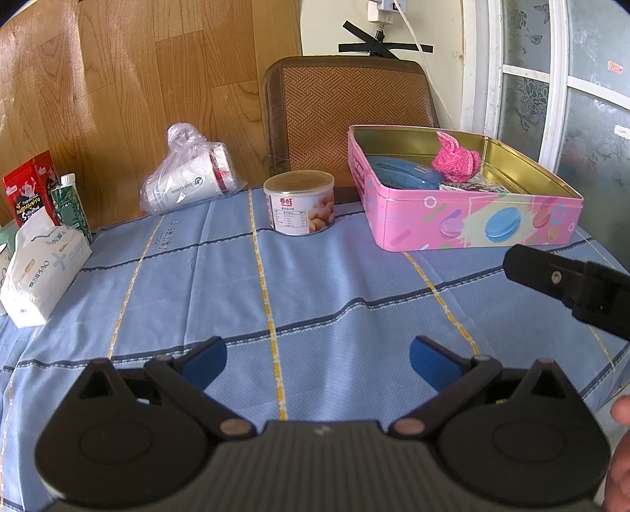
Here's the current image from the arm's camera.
1. If I push the pink tin box seen at (472, 220) from its right side, will it move away from the centre or toward the centre of the photo?
Toward the centre.
2. If this image were displayed normally, would the part of the pink tin box seen at (472, 220) show up on the left or right half?
Right.
